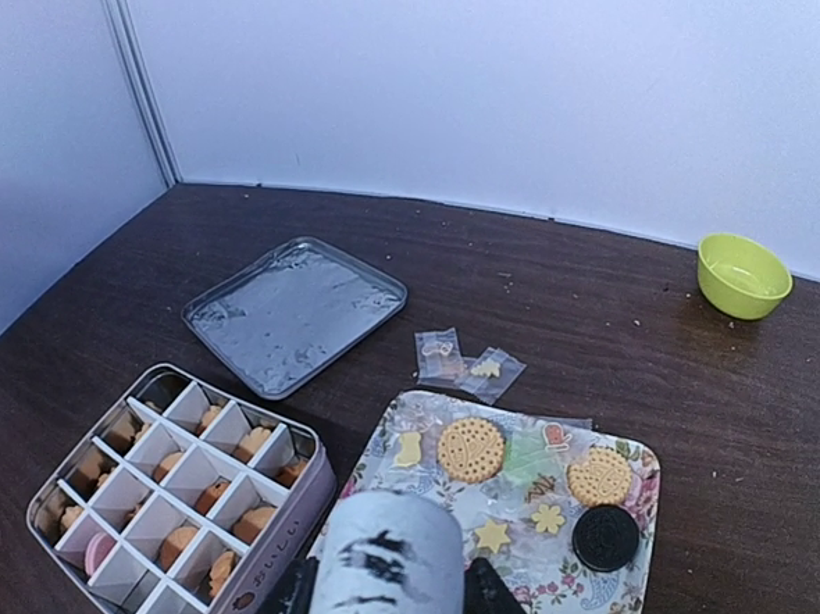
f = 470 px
Is nudging the golden cookie seen at x=473, y=442 to the right in the camera frame the way to close the gap between it and the gripper?
=> No.
Which way, right or left, should the floral tray seen at x=587, y=611 be pushed, as seen from the camera, to bring it to the middle of the picture?
=> Left.
Would swinging the camera right bring the floral tray seen at x=587, y=611 closer to the middle of the image?
=> Yes.
If the white cylinder seen at x=389, y=591 were moved halfway toward the pink cookie seen at x=102, y=542, would it then be left of the pink cookie seen at x=102, y=542 in the camera's view?
=> No.
With two side-by-side cameras at this spot, which would have the smaller pixel offset between views: the white cylinder seen at x=389, y=591 or the golden cookie seen at x=473, y=442?
=> The golden cookie.
If this photo were flipped top-to-bottom, on which side of centre would the pink cookie seen at x=102, y=542 be: left or right?
=> Left.
